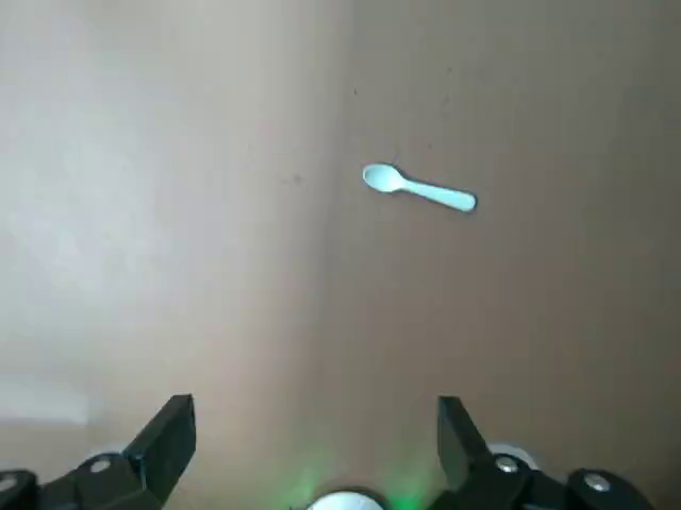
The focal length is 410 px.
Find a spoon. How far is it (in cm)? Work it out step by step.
Location: (384, 177)
Endpoints: (363, 173), (475, 200)
Size in the image = √((475 − 363)² + (200 − 173)²) = 115 px
Physical size ≈ 15.8 cm
Depth = focal length × physical size / size in the image = 410 × 15.8 / 115 = 56.3 cm
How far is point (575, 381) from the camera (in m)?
0.630
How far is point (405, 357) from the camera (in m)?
0.624
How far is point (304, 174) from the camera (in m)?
0.555
